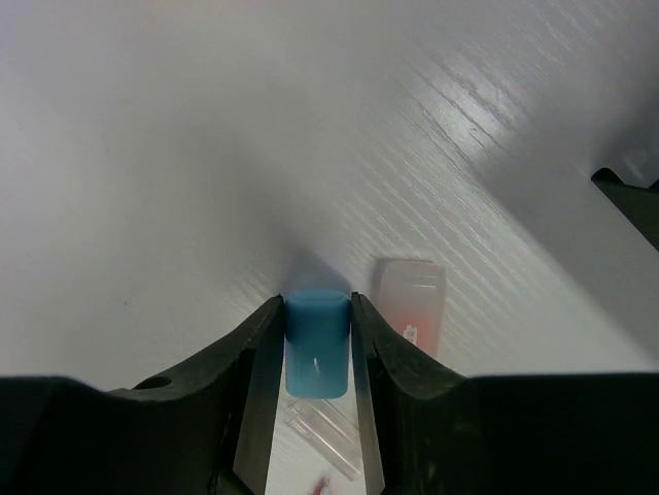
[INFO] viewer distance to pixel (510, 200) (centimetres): 14.7
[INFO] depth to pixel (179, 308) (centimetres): 16.2
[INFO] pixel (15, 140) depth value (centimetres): 14.4
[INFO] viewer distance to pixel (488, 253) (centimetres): 15.2
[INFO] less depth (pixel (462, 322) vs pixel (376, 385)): pixel (376, 385)
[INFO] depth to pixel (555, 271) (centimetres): 15.4
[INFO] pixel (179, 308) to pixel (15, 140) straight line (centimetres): 8.4
